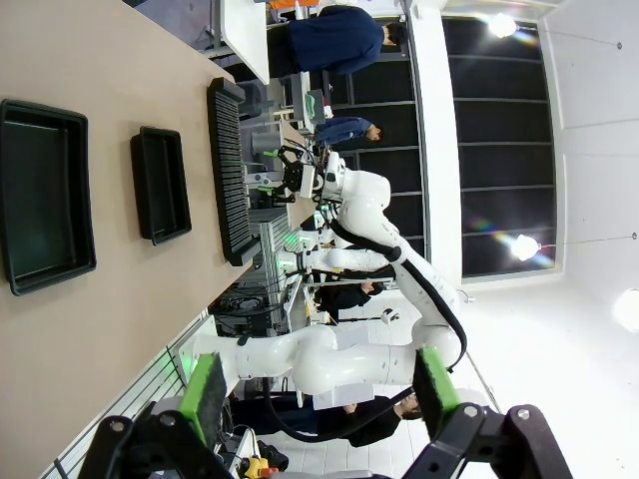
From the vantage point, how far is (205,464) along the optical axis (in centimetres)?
8.3

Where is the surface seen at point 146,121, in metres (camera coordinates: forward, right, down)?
(0.547, -0.298, -0.211)

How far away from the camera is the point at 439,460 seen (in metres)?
0.08

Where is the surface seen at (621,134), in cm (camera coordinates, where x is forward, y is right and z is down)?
(310.0, 363.5, -132.7)

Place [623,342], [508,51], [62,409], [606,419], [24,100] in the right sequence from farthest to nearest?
1. [508,51]
2. [623,342]
3. [606,419]
4. [62,409]
5. [24,100]

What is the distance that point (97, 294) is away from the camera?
415 mm

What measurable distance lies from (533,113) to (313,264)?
4.81 metres

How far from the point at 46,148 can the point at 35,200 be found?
6.3 cm

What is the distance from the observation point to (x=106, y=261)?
439 millimetres

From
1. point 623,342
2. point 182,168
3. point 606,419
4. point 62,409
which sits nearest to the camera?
point 62,409

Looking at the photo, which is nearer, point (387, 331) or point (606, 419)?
point (606, 419)

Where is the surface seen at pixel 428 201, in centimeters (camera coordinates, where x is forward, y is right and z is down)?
(516.6, 161.3, -64.0)

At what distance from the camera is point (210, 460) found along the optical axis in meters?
0.08

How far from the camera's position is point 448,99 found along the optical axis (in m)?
4.79

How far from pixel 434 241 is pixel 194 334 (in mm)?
4823

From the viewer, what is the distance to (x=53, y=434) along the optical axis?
0.28 metres

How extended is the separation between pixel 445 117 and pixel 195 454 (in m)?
5.47

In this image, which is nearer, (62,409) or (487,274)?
(62,409)

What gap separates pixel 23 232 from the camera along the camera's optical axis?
288mm

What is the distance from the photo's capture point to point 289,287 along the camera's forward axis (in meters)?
2.15

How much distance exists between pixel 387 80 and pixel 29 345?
548.8 centimetres

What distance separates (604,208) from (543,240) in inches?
58.11

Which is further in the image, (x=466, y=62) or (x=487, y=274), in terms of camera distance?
(x=487, y=274)
